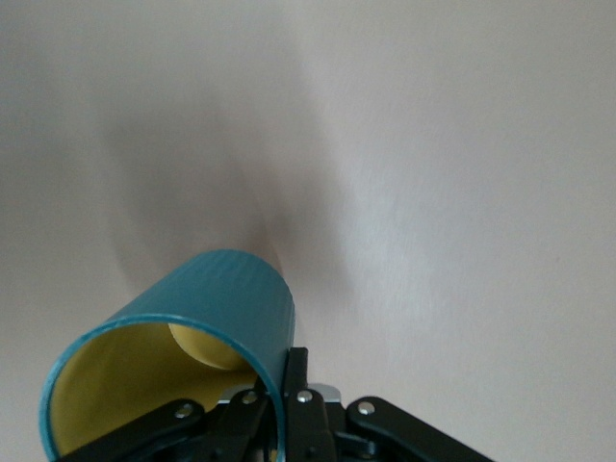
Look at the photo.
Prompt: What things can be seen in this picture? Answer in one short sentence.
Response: A blue cup with a yellow inside and a black gripper are in view against a plain pale surface.

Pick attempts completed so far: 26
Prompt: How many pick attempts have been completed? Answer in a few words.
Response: 26 pick attempts

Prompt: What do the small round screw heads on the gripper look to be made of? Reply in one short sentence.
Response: They look to be made of metal.

Prompt: Given the cup at column 217, row 299 and point column 136, row 200, return the one farther from the camera.
Response: Point column 136, row 200.

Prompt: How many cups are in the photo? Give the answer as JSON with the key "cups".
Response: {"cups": 1}

